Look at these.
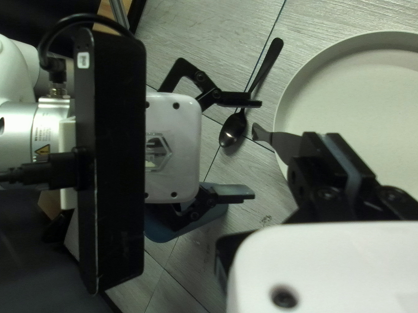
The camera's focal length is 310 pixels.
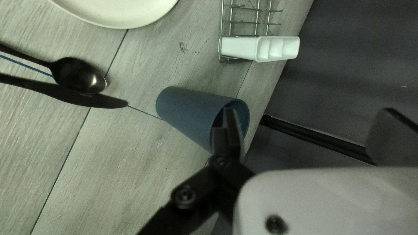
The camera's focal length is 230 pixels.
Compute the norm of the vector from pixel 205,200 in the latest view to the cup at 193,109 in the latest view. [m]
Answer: 0.229 m
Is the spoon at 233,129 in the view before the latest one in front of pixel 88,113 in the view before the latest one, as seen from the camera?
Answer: no
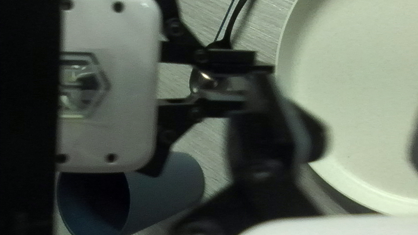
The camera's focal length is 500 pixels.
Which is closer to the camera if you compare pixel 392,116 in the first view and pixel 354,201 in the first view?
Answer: pixel 354,201 in the first view
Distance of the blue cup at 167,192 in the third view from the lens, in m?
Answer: 0.477 m
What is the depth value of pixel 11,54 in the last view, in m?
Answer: 0.174 m
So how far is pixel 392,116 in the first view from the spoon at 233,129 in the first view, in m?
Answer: 0.228 m
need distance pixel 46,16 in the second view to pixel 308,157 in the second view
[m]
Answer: 0.654 m
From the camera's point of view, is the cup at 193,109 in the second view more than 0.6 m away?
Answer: no
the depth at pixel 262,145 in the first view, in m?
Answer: 0.517 m
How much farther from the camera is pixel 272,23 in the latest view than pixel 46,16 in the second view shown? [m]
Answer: 0.244 m
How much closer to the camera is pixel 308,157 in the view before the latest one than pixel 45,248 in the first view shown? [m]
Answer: 0.130 m
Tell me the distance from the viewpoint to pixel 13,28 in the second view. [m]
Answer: 0.252 m
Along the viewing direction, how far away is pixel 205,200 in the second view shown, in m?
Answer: 0.100 m
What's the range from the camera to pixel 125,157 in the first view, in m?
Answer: 0.194 m
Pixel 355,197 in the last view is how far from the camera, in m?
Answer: 0.460 m
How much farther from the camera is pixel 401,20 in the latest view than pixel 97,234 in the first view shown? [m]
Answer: 0.265 m
